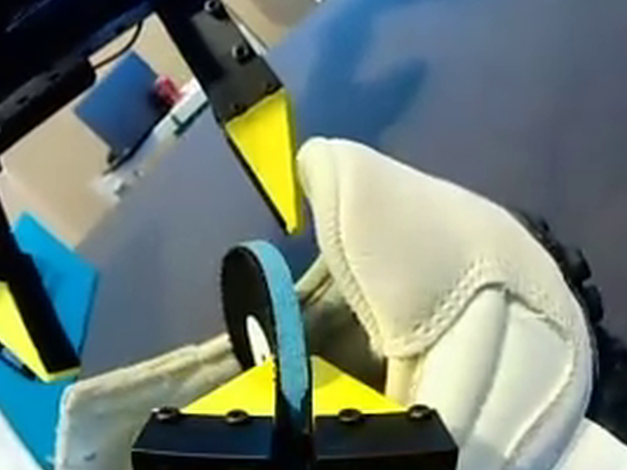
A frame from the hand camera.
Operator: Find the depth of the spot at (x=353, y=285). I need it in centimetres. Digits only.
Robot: 9.4
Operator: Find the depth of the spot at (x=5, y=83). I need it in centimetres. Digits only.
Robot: 14.9
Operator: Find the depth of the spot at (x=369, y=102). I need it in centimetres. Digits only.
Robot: 42.0
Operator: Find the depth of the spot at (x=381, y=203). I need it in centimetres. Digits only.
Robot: 9.5
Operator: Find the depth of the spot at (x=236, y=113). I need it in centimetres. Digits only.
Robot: 13.5
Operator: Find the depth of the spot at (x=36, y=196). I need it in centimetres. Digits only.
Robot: 237.5
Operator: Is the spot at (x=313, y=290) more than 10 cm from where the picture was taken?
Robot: yep
